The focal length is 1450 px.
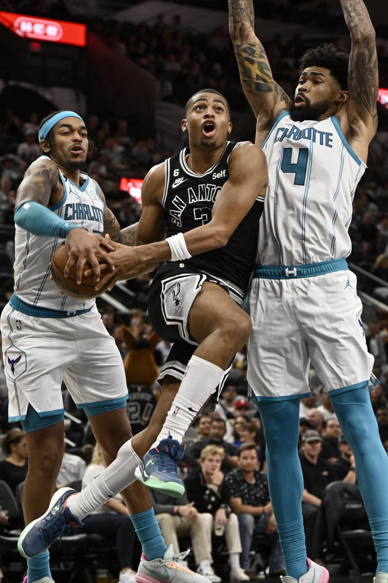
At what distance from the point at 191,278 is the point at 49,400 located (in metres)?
1.42

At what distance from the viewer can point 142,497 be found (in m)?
9.10

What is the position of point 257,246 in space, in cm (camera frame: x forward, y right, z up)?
(860, 38, 26)

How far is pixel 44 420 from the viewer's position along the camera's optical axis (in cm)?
883

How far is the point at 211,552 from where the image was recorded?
53.2 feet

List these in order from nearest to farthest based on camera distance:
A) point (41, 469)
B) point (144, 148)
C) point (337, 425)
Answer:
point (41, 469)
point (337, 425)
point (144, 148)

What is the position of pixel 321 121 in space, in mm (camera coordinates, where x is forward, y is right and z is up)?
(8687, 766, 1021)

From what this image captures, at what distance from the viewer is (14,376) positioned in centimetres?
897

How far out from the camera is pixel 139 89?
45157mm

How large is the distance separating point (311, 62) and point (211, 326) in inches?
81.5

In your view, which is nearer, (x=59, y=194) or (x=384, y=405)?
(x=59, y=194)

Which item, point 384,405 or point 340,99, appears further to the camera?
point 384,405

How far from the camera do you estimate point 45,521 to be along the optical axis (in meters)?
8.13

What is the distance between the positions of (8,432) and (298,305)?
27.4 ft

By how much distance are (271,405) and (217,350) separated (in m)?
0.84

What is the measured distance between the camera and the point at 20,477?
15610 millimetres

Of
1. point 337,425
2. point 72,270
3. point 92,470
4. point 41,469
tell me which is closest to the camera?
point 72,270

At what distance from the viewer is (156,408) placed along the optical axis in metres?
8.23

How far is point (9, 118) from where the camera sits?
36.3 meters

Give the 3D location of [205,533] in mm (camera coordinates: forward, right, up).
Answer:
(15359, 121, -2564)

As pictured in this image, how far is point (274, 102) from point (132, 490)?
258 cm

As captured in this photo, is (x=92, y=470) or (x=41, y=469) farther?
(x=92, y=470)

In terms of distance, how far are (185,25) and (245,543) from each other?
34287 mm
